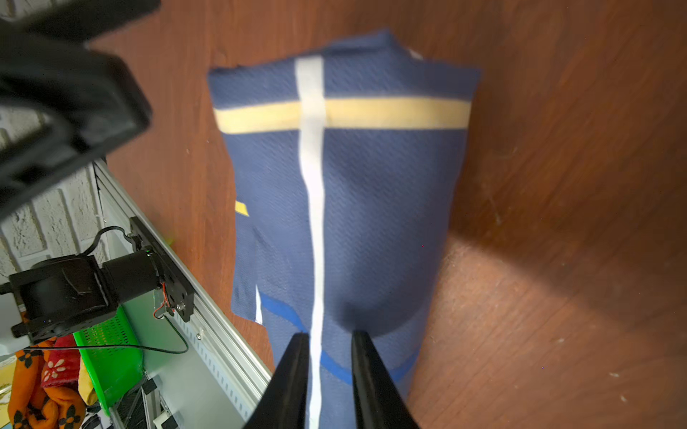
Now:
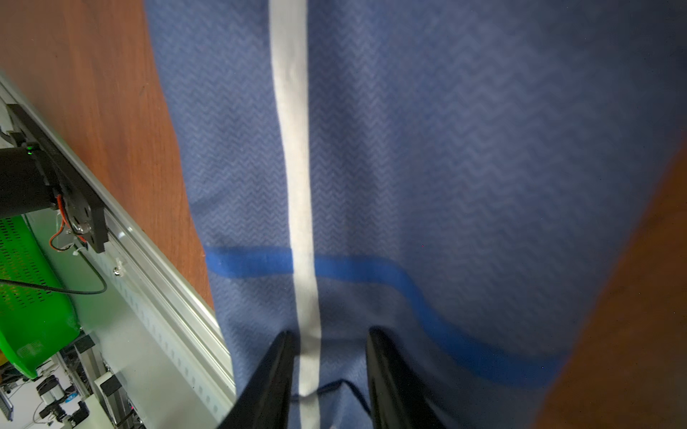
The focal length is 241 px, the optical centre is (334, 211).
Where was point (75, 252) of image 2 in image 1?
[171, 315]
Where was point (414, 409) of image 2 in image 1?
on the gripper
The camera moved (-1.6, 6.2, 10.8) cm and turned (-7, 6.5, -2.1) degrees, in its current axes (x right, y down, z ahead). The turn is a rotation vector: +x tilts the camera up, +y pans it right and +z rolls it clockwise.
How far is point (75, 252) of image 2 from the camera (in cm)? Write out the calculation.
Match in image 1: (171, 315)
Lens distortion: small
With the camera's turn undone = (171, 315) rotated by (7, -6.5, 2.1) degrees = (133, 282)
Shift in x = 133 - 75 = 58 px
Pixels from centre = 133 - 334 = -201 px
Depth = (focal length × move right - pixels from centre × move ahead) / shift = (241 × (-1.6) - (-201) × 10.8) / 58 = (-385.6 - (-2170.8)) / 58 = 1785.2 / 58 = 30.8 cm
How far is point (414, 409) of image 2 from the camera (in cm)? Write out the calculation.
Match in image 1: it moves with the camera, so can't triangulate
Depth by eye ≈ 6.2 cm
